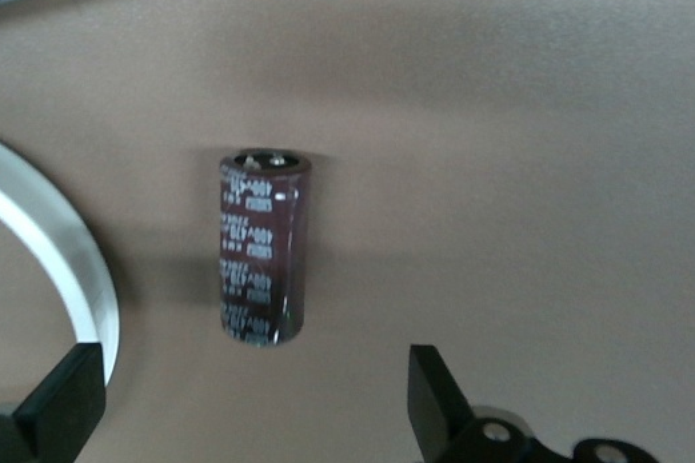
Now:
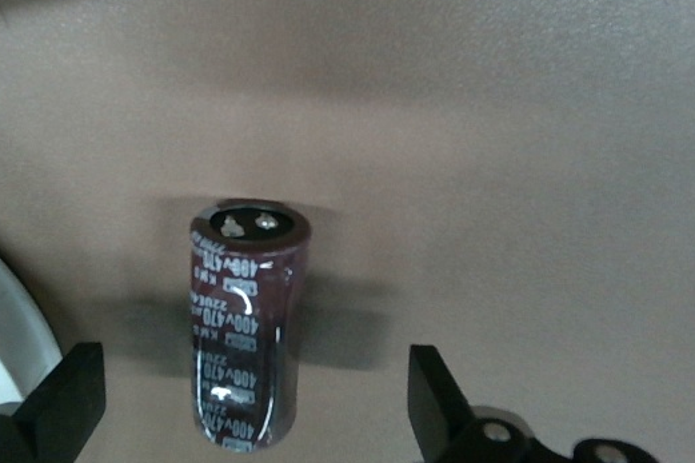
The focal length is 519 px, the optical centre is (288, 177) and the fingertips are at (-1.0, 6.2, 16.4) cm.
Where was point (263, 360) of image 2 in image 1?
[276, 265]
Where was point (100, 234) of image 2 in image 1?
[148, 177]
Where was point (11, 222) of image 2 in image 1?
[77, 169]
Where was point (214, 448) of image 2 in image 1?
[239, 349]
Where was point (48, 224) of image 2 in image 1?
[106, 169]
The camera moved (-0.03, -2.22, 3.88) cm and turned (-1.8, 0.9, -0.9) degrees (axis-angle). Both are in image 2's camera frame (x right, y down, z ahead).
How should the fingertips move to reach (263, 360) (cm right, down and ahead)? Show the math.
In image 1: (276, 265)
Lens distortion: small
Without the rotation = (276, 265) rotated by (1.8, -0.9, 0.9) degrees = (267, 248)
Disparity in y = 248 - 360 = -112 px
Pixels from centre = 248 - 177 = 71 px
Depth = (focal length × move down - pixels from centre × move ahead) / disparity = (519 × (-2.22) - 71 × 3.88) / (-112) = (-1152.18 - 275.48) / (-112) = -1427.66 / (-112) = 12.7 cm
Right of the camera = (x - centre x) × depth / focal length = (263 - 288) × 12.7 / 519 = -0.6 cm
Down from the camera = (y - centre y) × depth / focal length = (360 - 177) × 12.7 / 519 = 4.5 cm
Offset = (right, down, depth) - fingertips = (-0.6, 4.5, 12.7) - (-1.0, 6.2, 16.4) = (0.4, -1.7, -3.7) cm
Would closing now pinch that exact spot? no
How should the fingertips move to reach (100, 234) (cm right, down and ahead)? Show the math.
In image 1: (148, 177)
Lens distortion: small
Without the rotation = (148, 177) rotated by (1.8, -0.9, 0.9) degrees = (139, 158)
Disparity in y = 158 - 234 = -76 px
Pixels from centre = 158 - 177 = -19 px
Depth = (focal length × move down - pixels from centre × move ahead) / disparity = (519 × (-2.22) - (-19) × 3.88) / (-76) = (-1152.18 - (-73.72)) / (-76) = -1078.46 / (-76) = 14.2 cm
Right of the camera = (x - centre x) × depth / focal length = (100 - 288) × 14.2 / 519 = -5.1 cm
Down from the camera = (y - centre y) × depth / focal length = (234 - 177) × 14.2 / 519 = 1.6 cm
Offset = (right, down, depth) - fingertips = (-5.1, 1.6, 14.2) - (-1.0, 6.2, 16.4) = (-4.1, -4.6, -2.2) cm
Would closing now pinch that exact spot? no
